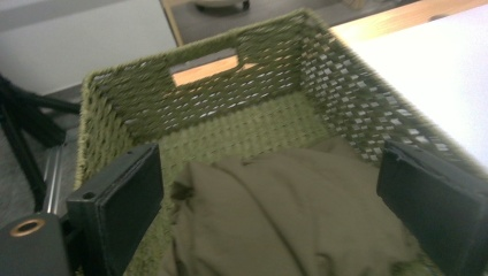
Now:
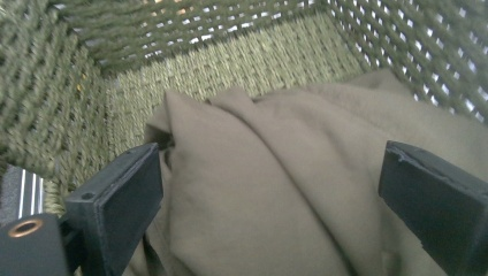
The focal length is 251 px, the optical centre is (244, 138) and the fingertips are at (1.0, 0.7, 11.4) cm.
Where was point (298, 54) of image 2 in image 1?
[281, 124]
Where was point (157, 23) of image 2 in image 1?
[176, 106]
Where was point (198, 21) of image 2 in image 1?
[206, 102]
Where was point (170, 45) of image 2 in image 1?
[185, 119]
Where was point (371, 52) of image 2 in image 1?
[334, 121]
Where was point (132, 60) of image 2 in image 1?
[156, 131]
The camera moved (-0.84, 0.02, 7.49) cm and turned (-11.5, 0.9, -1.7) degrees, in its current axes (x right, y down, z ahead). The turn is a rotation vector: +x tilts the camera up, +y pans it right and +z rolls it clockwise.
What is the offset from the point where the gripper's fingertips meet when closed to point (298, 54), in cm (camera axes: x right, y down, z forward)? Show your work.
Match in image 1: (281, 124)
Lens distortion: small
Corrected for the turn = (281, 124) rotated by (11.5, -0.9, 1.7) degrees = (279, 73)
Shift in x = 279 − 298 = -19 px
Pixels from centre = 279 − 244 = 35 px
Depth = (focal length × move right − pixels from centre × move ahead) / shift = (251 × (-0.84) − 35 × 7.49) / (-19) = (-210.84 − 262.15) / (-19) = -472.99 / (-19) = 24.9 cm
Right of the camera = (x − centre x) × depth / focal length = (298 − 244) × 24.9 / 251 = 5.4 cm
Down from the camera = (y − centre y) × depth / focal length = (54 − 138) × 24.9 / 251 = -8.3 cm
Offset = (right, down, depth) − fingertips = (5.4, -8.3, 24.9) − (1.0, 0.7, 11.4) = (4.4, -9.0, 13.5) cm
Would closing now pinch that exact spot? no
